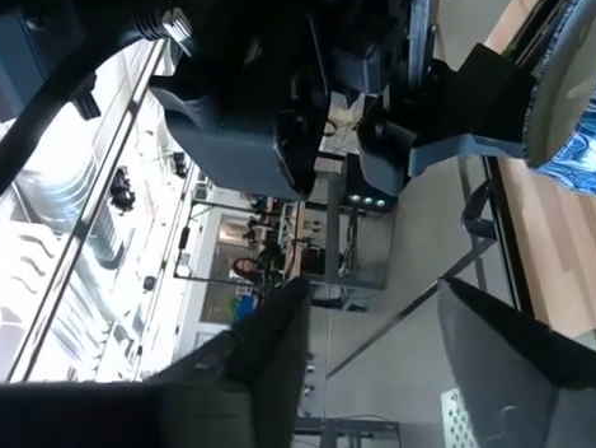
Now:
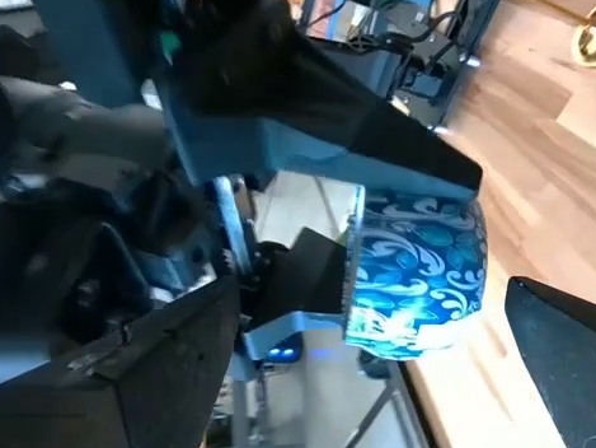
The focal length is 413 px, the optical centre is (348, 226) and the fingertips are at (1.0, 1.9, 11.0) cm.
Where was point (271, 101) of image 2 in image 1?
out of view
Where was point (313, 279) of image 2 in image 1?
[486, 102]
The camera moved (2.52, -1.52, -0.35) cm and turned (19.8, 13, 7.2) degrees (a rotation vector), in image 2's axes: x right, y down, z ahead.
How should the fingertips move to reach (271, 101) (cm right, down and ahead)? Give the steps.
Same point in image 1: out of view, so can't triangulate
Estimated depth: about 11.8 cm
Right of the camera = (x - centre x) * depth / focal length = (271 - 348) * 11.8 / 413 = -2.2 cm
Down from the camera = (y - centre y) * depth / focal length = (101 - 226) * 11.8 / 413 = -3.6 cm
From the fingertips = (right, down, depth) - fingertips = (-2.2, -3.6, 11.8) - (1.0, 1.9, 11.0) = (-3.2, -5.5, 0.8) cm
Would the fingertips close on that exact spot? no
